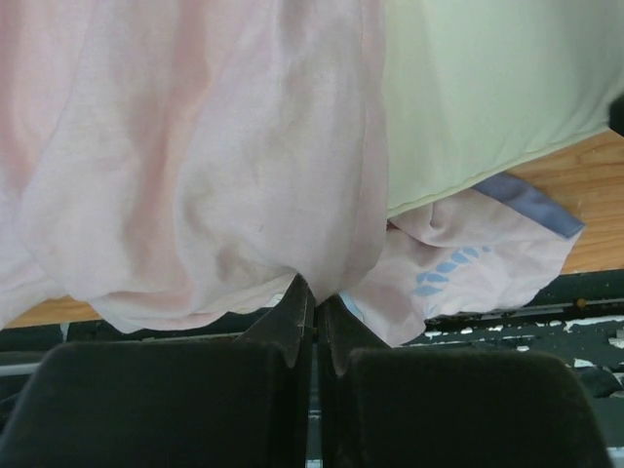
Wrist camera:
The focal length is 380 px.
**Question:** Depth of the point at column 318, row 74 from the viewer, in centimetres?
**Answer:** 15.8 centimetres

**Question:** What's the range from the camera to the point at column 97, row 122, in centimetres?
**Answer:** 18.0 centimetres

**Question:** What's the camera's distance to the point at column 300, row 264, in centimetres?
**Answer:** 15.2 centimetres

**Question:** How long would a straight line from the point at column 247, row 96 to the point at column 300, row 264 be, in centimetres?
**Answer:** 7.8 centimetres

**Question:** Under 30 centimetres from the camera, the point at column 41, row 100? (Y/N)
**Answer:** Y

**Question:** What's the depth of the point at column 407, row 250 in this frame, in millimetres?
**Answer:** 235 millimetres

